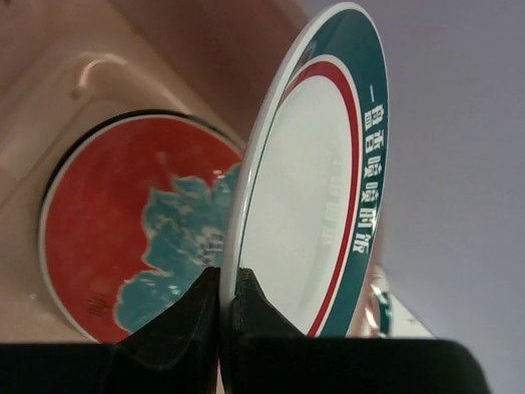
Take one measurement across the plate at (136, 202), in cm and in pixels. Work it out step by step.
Actual size ≈ 20.9 cm
Edges: (47, 288), (225, 137)
Size in pixels = sqrt((225 - 47)^2 + (288 - 137)^2) = 233 px
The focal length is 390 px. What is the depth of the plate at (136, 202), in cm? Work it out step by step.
Depth = focal length * actual size / size in pixels = 390 * 20.9 / 233 = 35.0 cm
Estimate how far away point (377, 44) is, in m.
0.191
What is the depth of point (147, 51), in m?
0.367
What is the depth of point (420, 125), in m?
0.315
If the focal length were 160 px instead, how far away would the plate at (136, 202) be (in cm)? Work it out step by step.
Depth = focal length * actual size / size in pixels = 160 * 20.9 / 233 = 14.4 cm
